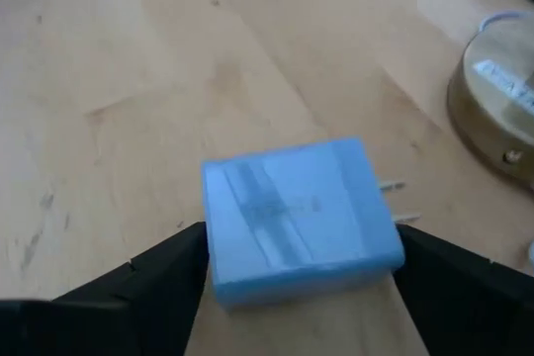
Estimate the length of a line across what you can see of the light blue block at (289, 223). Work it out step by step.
True span ≈ 5.1 cm
Edges: (207, 237), (387, 207)
Span in pixels = sqrt((387 - 207)^2 + (237 - 207)^2) = 182 px
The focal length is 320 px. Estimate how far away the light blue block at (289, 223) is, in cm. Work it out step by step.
Distance = focal length * true span / span in pixels = 320 * 5.1 / 182 = 9.0 cm
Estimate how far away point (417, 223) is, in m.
0.118
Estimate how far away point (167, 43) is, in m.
0.167
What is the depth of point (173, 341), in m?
0.076
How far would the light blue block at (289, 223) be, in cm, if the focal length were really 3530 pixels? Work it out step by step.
Distance = focal length * true span / span in pixels = 3530 * 5.1 / 182 = 98.9 cm
